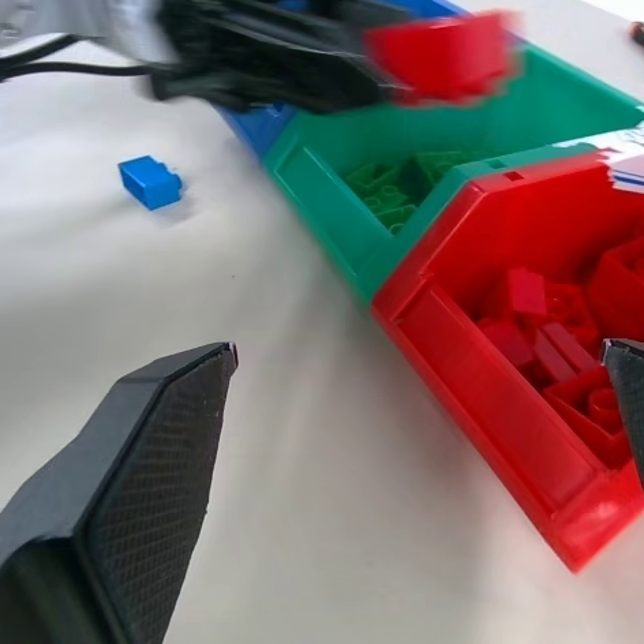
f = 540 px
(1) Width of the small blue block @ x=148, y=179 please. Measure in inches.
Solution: 1.3 inches wide.
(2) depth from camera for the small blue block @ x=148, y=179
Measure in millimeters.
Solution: The camera is 298 millimeters from the small blue block @ x=148, y=179.
